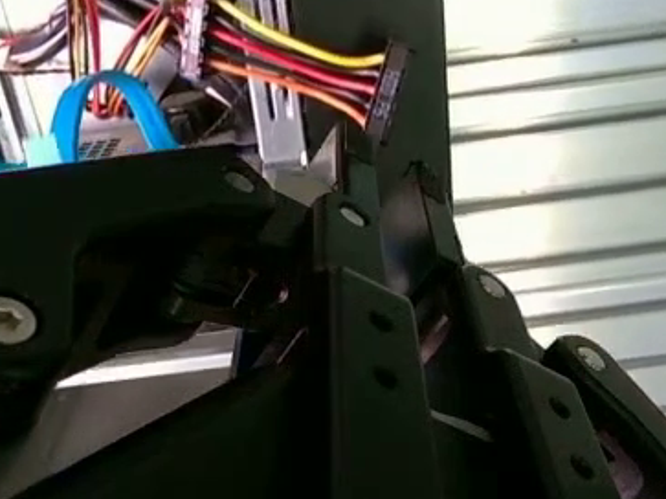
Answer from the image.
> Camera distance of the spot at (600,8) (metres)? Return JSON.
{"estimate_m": 0.354}
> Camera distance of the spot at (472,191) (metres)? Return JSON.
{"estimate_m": 0.396}
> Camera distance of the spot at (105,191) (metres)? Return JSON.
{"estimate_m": 0.095}
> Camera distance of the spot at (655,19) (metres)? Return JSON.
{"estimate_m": 0.358}
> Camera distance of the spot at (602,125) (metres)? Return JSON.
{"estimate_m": 0.383}
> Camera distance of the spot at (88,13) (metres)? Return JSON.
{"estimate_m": 0.263}
